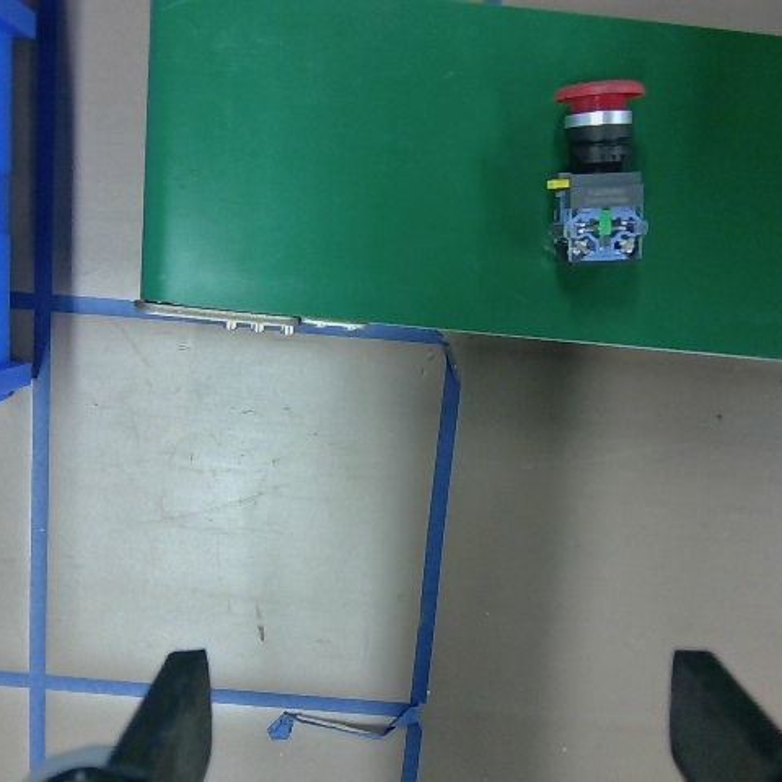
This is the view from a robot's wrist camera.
1. lateral/vertical alignment correction for the glossy green conveyor belt at pixel [354, 153]
[A] left 31mm / down 148mm
[B] right 31mm / up 148mm
[C] right 31mm / down 148mm
[D] left 31mm / up 148mm
[D] left 31mm / up 148mm
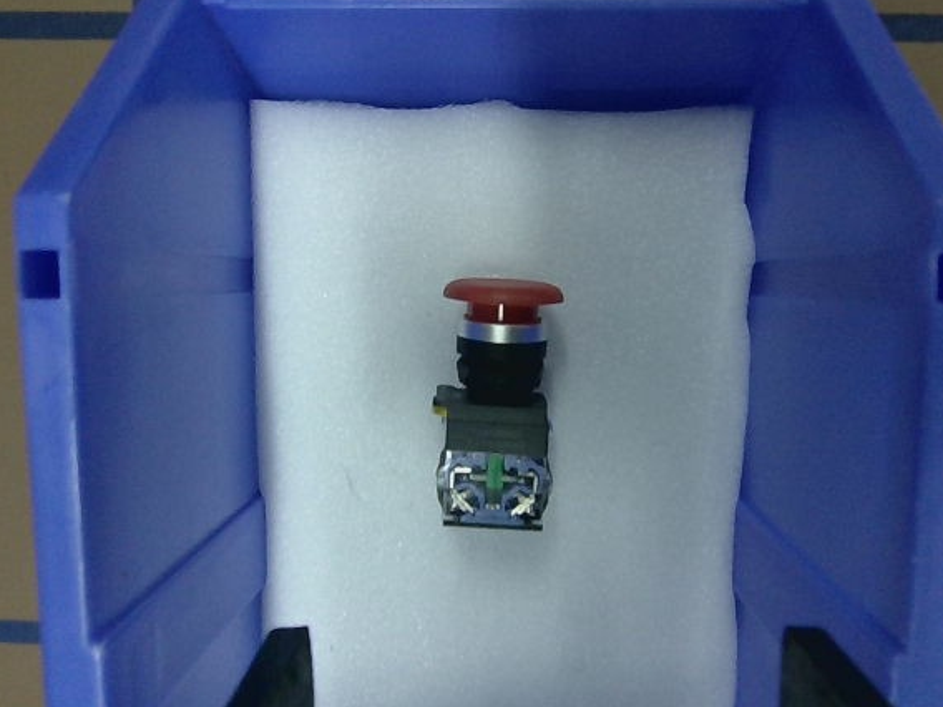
2. lateral/vertical alignment correction for the red button at pixel [502, 301]
[A] left 11mm / down 68mm
[B] left 11mm / up 68mm
[B] left 11mm / up 68mm
